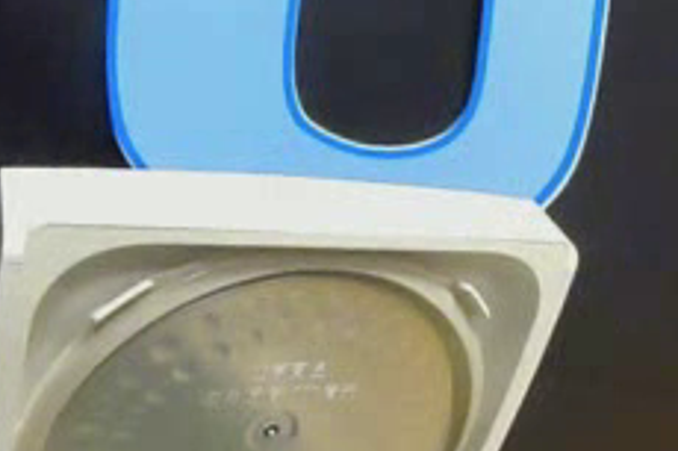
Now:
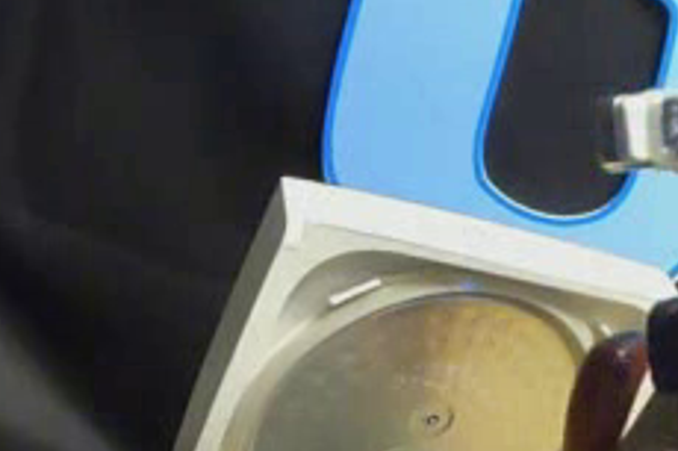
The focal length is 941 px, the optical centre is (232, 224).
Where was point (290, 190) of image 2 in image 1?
[12, 189]
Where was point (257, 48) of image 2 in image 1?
[20, 11]
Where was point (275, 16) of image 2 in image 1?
out of view
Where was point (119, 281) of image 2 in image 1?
out of view
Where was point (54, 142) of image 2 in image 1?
out of view
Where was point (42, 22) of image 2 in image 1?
out of view
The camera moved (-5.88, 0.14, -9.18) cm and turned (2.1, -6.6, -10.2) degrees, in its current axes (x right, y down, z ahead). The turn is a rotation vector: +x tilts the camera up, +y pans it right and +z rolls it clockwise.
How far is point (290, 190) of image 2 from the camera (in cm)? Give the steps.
Match in image 1: (12, 189)
Lens distortion: small
With the camera's turn undone = (12, 189) rotated by (-2.1, 6.6, 10.2) degrees = (130, 196)
Disparity in x = 130 − 290 = -160 px
Pixels from centre = 130 − 232 = -102 px
Depth = (focal length × move right − pixels from centre × move ahead) ÷ disparity = (941 × (-5.88) − (-102) × (-9.18)) ÷ (-160) = (-5533.08 − 936.36) ÷ (-160) = -6469.44 ÷ (-160) = 40.4 cm
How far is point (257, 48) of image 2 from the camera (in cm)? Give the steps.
Match in image 1: (20, 11)
Lens distortion: too large to triangulate
Depth by eye ≈ 65.5 cm
